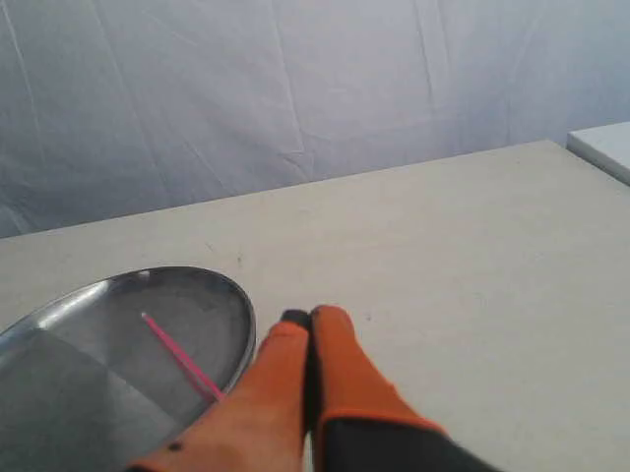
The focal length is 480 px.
Comparing the plate at pixel <59, 374> with the spot at <607, 176>, the object at greater depth is the spot at <607, 176>.
The estimated distance from the spot at <224, 402> to the spot at <43, 176> is 0.838 meters.
The camera sees the spot at <224, 402> at a depth of 0.076 meters.
Measured from the camera, the stick at pixel <178, 355> is 0.409 meters away.
